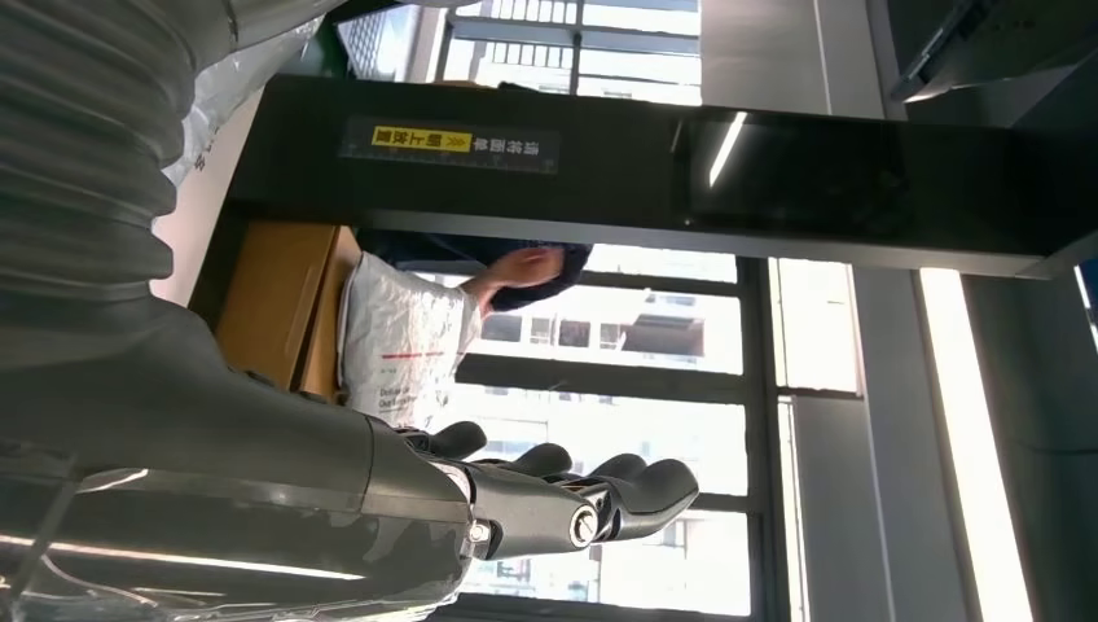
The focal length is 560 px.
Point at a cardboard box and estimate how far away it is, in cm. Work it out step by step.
Pixel: (299, 258)
Edges: (228, 294), (337, 313)
Apparent size = √((337 - 228)² + (313 - 294)²) = 111 px
Real size ≈ 10.1 cm
Depth = focal length × real size / apparent size = 560 × 10.1 / 111 = 51.0 cm
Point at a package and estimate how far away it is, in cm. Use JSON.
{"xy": [409, 318], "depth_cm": 61.0}
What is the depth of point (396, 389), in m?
0.588
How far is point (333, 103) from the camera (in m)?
0.564
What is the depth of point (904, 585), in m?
2.495
